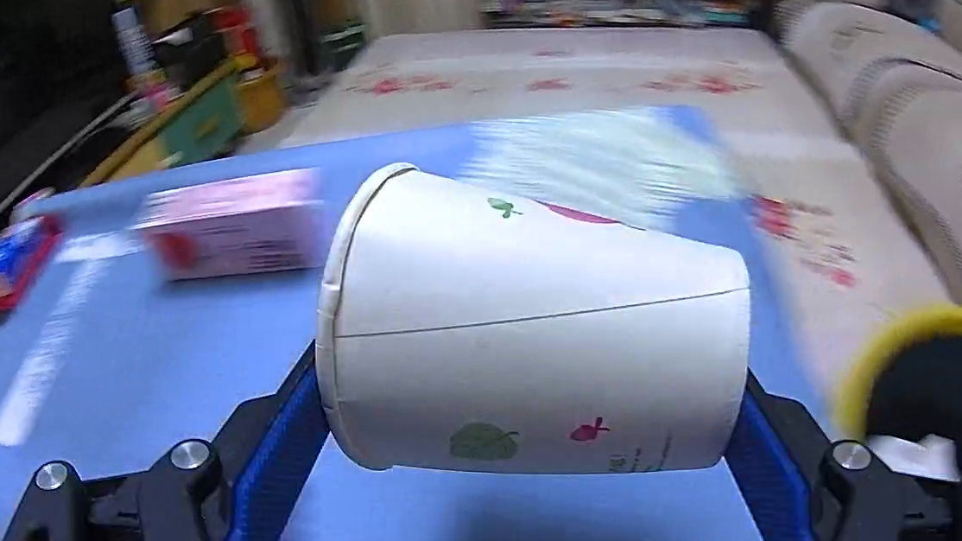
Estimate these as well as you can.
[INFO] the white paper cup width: 2.3 inches
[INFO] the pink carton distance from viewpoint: 11.2 inches
